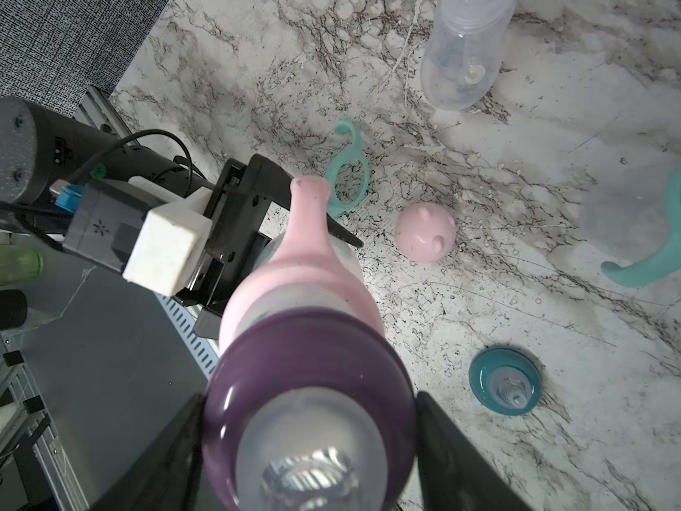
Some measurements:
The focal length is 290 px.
please estimate depth for the spot at pixel 562,172
[cm] Round it. -> 33
What distance is the spot at pixel 430,455 from the camera at in cm? Round it. -> 7
distance camera the spot at pixel 564,336
[cm] Round it. -> 33
Estimate the distance that separates the spot at pixel 479,420 and the spot at pixel 430,455. [cm] Round it. -> 34
Estimate the distance between the camera and the spot at pixel 479,420. [cm] Round it. -> 35
What depth does the camera see the spot at pixel 142,466 at in cm? Round it. -> 6
